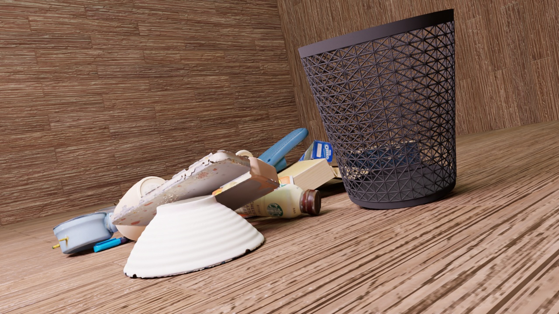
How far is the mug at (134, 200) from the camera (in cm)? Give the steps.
Edges: (150, 176), (122, 235)
Physical size ~ 11.5 cm
Size in the image = sqrt((150 - 122)**2 + (235 - 176)**2) = 65 px
Focal length ~ 400 px
Depth = focal length * physical size / size in the image = 400 * 11.5 / 65 = 70.8 cm
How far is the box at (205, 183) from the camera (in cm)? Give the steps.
Edges: (116, 225), (253, 157)
Physical size ~ 22.3 cm
Size in the image = sqrt((253 - 116)**2 + (225 - 157)**2) = 153 px
Depth = focal length * physical size / size in the image = 400 * 22.3 / 153 = 58.3 cm
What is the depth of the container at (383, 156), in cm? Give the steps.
Edges: (345, 163), (420, 151)
Physical size ~ 21.0 cm
Size in the image = sqrt((420 - 345)**2 + (163 - 151)**2) = 76 px
Depth = focal length * physical size / size in the image = 400 * 21.0 / 76 = 110.5 cm
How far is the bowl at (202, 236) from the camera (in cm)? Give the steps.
Edges: (123, 268), (264, 236)
Physical size ~ 18.4 cm
Size in the image = sqrt((264 - 123)**2 + (268 - 236)**2) = 145 px
Depth = focal length * physical size / size in the image = 400 * 18.4 / 145 = 50.8 cm
